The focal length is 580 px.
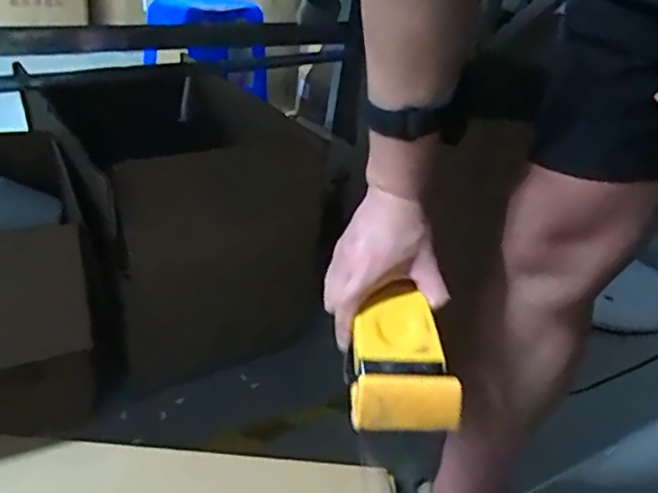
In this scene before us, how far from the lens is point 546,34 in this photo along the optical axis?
1026mm

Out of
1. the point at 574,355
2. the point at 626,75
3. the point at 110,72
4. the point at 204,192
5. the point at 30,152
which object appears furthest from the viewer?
the point at 110,72

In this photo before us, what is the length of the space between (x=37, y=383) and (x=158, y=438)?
23.3 cm

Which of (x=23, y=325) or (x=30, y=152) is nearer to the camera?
(x=23, y=325)

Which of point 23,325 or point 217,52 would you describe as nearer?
point 23,325

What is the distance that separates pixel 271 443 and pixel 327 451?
3.57 inches

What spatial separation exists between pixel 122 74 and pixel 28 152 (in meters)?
0.265

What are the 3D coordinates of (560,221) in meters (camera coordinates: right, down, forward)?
(0.206, -0.023, 0.538)

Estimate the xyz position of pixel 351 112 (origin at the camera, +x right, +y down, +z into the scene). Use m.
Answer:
(0.061, -0.371, 1.623)

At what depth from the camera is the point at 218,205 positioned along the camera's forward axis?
801 millimetres

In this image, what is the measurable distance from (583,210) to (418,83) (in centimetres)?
20.0

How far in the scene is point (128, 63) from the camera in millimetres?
1155

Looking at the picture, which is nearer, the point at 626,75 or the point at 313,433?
the point at 626,75

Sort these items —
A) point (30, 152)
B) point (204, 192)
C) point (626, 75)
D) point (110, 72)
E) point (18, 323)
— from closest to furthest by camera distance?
point (626, 75) < point (18, 323) < point (204, 192) < point (30, 152) < point (110, 72)

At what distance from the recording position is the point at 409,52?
1.377 feet

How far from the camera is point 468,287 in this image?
2.318 ft

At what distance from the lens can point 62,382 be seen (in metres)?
0.949

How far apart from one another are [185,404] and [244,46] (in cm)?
71.8

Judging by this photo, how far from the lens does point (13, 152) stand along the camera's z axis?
0.976 meters

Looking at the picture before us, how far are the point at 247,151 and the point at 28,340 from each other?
37.5 cm

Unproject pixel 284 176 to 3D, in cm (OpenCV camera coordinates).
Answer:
(-6.5, -10.1, 84.8)

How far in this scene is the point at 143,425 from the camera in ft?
2.935

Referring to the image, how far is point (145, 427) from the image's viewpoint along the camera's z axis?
2.929 feet
